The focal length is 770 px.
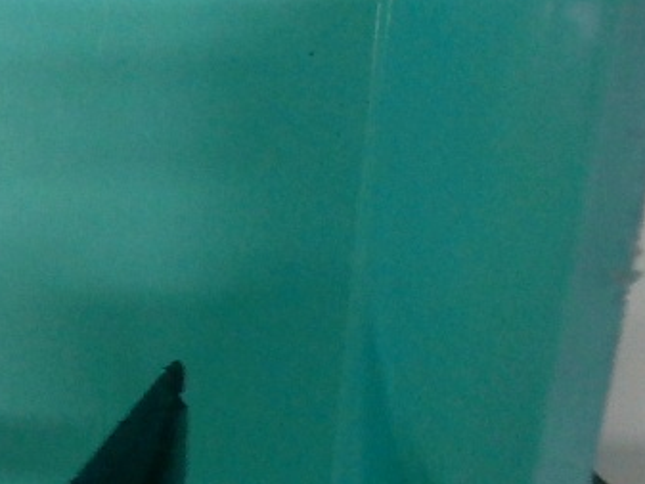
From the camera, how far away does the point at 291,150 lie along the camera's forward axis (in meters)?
0.143

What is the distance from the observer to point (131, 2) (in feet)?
0.449

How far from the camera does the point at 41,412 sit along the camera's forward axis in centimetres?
15.7

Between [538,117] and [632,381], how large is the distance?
0.102m

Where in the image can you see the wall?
(529, 209)

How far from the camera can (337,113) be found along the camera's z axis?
0.460 ft

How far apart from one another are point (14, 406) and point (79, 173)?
2.08 inches

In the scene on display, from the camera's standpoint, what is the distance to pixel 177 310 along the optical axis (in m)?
0.151

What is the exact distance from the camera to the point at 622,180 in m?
0.074

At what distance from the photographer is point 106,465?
0.259ft

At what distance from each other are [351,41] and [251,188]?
0.033 metres

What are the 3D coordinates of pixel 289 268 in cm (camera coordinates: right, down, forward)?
(-0.6, 0.5, 14.8)

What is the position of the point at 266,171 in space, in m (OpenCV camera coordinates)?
(-0.011, -0.013, 0.144)

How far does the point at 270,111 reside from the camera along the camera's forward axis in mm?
141

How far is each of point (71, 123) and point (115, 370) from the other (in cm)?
5.1
